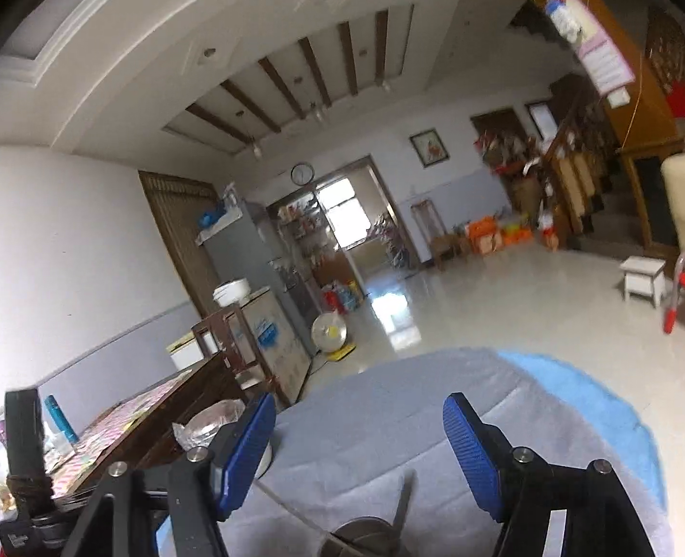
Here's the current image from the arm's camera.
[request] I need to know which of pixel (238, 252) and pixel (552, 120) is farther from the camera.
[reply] pixel (552, 120)
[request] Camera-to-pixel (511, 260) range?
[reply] 9.6 feet
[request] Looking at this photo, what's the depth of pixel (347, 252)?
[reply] 15.0 feet
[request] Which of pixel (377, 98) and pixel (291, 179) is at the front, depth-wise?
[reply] pixel (377, 98)
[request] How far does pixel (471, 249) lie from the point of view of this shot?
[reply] 13.2 feet
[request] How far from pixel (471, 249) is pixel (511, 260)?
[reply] 3.6 feet
